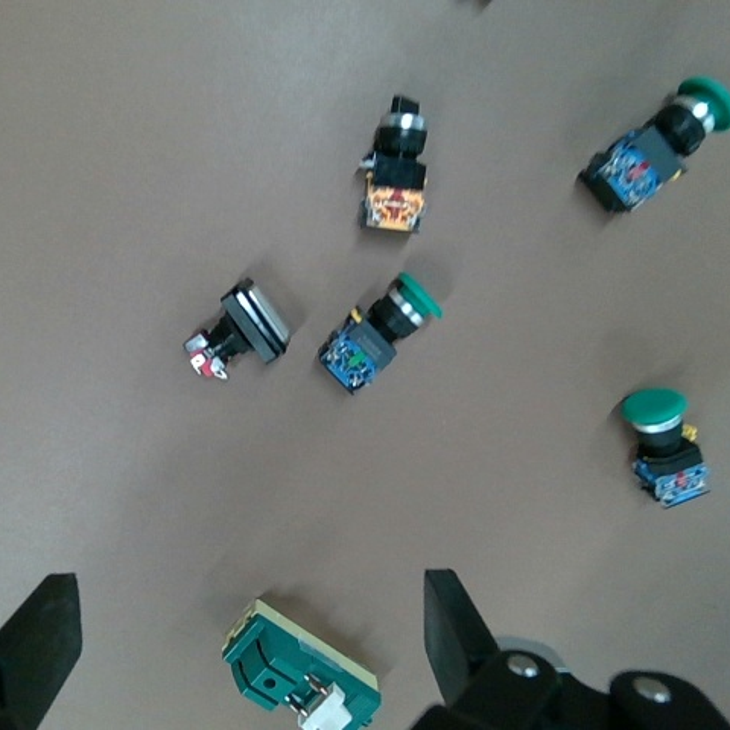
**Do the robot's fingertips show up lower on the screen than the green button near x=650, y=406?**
yes

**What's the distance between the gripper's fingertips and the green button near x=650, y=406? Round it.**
approx. 34 cm

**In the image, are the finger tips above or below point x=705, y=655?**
above

